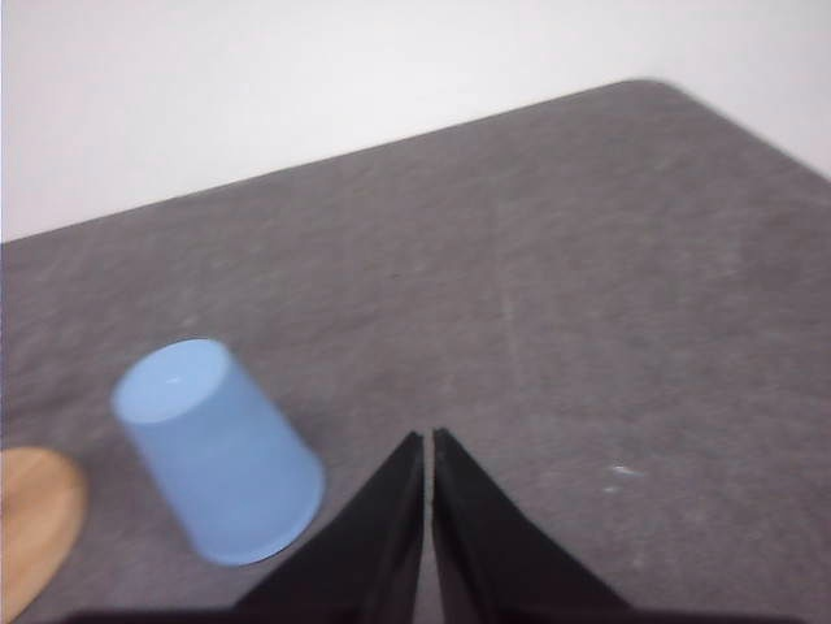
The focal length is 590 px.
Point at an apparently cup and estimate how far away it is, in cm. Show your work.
Position in the image: (238, 475)
Endpoints: (165, 347), (282, 548)
Size in the image = √((282 - 165)² + (548 - 347)²) = 233 px
Actual size ≈ 12.8 cm
Depth = focal length · actual size / size in the image = 590 · 12.8 / 233 = 32.4 cm
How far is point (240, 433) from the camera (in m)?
0.296
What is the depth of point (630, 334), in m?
0.400
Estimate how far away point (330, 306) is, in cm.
49.3
